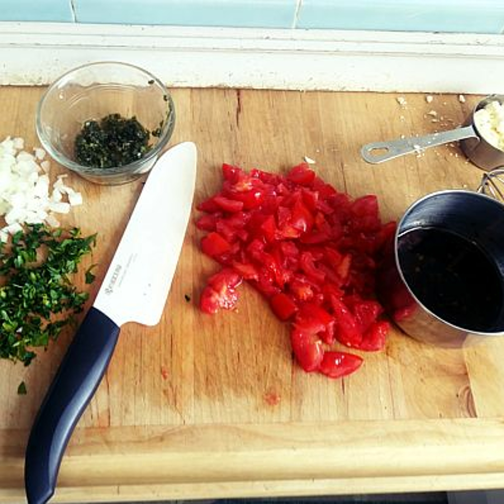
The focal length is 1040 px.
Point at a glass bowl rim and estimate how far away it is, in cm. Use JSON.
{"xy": [114, 169], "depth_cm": 74.0}
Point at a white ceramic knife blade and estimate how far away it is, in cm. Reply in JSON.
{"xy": [150, 242], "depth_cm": 72.7}
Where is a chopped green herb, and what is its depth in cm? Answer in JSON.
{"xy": [111, 142], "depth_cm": 76.1}
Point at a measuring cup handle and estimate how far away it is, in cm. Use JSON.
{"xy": [412, 144], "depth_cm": 76.8}
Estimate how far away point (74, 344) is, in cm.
68.5
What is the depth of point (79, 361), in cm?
67.6
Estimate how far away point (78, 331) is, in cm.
69.1
